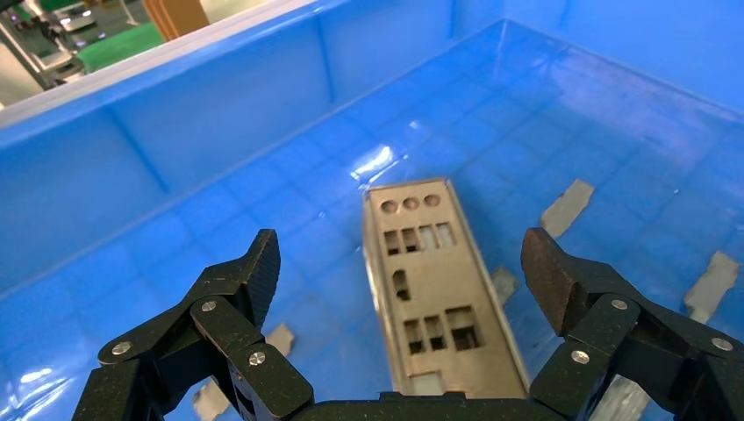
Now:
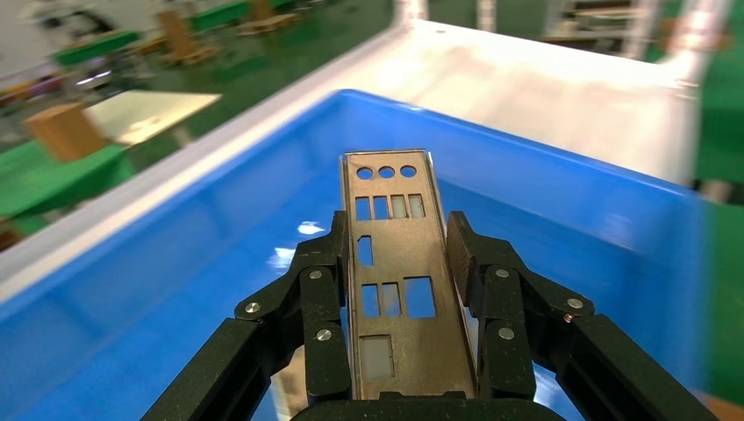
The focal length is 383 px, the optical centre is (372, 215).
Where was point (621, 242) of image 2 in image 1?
out of view
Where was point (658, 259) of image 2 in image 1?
out of view
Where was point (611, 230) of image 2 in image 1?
out of view
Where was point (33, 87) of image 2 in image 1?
out of view
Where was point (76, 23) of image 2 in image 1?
out of view
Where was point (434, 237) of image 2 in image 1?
moved
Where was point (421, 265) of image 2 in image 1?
moved
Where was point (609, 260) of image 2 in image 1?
out of view
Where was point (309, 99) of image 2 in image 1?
out of view
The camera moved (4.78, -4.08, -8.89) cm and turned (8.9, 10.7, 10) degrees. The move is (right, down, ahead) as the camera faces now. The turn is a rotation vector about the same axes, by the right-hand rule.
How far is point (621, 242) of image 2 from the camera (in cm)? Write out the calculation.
Match in image 1: out of view, so can't triangulate
Depth by eye ~ 32.3 cm
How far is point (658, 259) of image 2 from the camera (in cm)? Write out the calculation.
Match in image 1: out of view, so can't triangulate
Depth by eye ~ 28.0 cm
